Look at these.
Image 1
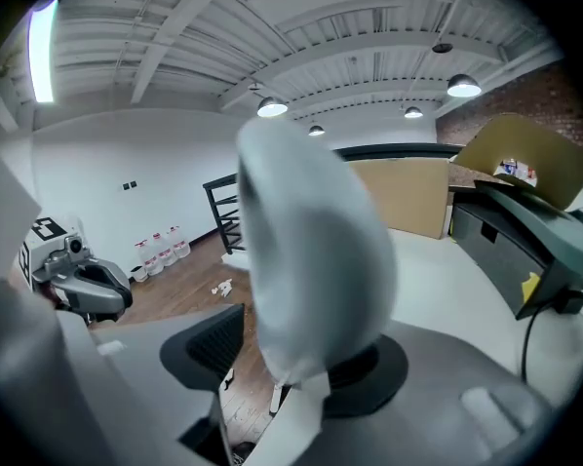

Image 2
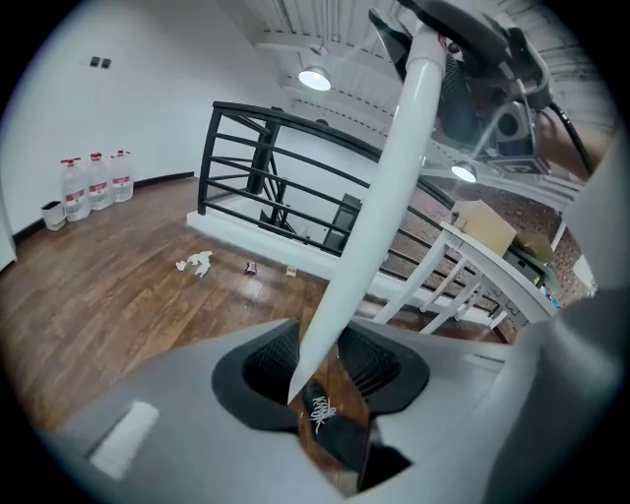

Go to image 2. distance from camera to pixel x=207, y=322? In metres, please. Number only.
0.55
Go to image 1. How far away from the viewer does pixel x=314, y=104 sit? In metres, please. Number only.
3.39
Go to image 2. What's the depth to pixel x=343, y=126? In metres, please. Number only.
4.68
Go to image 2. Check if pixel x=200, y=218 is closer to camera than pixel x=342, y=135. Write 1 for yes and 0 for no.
0
